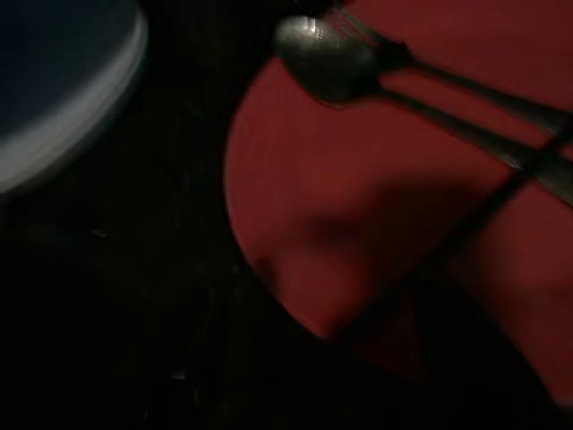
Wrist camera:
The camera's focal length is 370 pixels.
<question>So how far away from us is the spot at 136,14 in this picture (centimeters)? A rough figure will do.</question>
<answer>26 cm</answer>
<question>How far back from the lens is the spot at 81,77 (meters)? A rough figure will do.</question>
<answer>0.25 m</answer>
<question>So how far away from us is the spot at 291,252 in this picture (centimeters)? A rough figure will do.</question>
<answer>16 cm</answer>
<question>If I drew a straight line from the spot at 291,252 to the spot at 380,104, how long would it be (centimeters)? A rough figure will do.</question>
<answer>9 cm</answer>
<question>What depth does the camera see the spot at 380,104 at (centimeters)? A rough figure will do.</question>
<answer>19 cm</answer>
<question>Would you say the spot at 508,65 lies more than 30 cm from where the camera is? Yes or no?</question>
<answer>no</answer>
